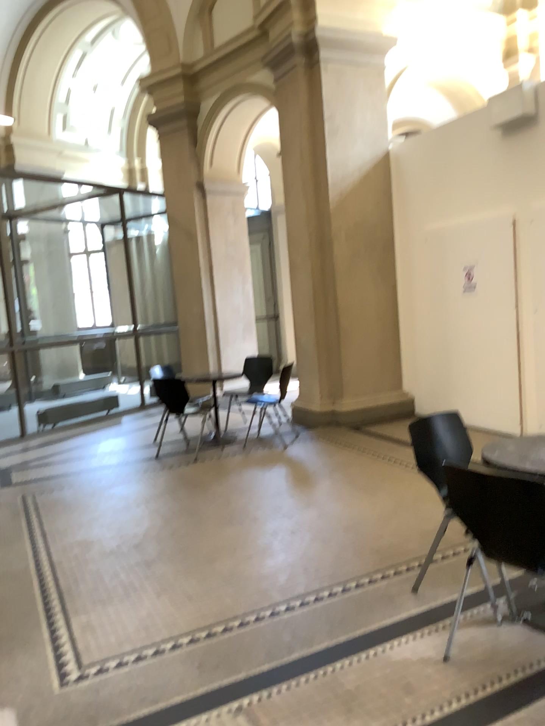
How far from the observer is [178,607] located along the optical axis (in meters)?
2.97

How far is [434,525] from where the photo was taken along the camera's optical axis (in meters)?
3.76

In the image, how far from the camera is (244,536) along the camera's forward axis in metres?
3.80

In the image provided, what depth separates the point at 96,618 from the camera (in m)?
2.91

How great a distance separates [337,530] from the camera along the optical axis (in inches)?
148

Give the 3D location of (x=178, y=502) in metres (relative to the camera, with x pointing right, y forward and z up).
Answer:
(-0.72, 4.55, -1.07)

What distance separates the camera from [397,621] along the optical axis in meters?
2.66

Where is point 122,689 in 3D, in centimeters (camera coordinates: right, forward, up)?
(-60, 237, -129)

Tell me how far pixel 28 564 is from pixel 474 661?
8.47ft

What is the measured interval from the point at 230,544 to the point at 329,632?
1163 mm

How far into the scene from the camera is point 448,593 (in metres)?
2.86

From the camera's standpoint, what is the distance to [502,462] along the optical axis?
101 inches

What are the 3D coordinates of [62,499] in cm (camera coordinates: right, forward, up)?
(-168, 480, -110)

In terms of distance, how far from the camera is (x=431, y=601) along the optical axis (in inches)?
110

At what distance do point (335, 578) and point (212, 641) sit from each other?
0.76 m
